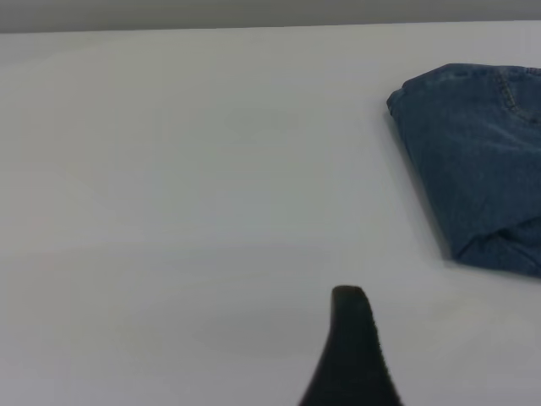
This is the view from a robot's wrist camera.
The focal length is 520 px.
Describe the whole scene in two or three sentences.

A folded piece of dark blue denim-like fabric lies on a plain white surface, partly cut off by the right edge of the photo. A dark gripper tip pokes up from the bottom edge, and a grey strip runs along the top. The rest of the surface is empty.

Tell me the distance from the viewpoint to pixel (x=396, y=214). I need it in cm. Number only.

52

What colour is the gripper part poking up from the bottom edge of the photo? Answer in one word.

Black

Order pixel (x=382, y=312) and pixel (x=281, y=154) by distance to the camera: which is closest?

pixel (x=382, y=312)

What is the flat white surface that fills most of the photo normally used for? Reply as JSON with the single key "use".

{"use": "putting things on"}

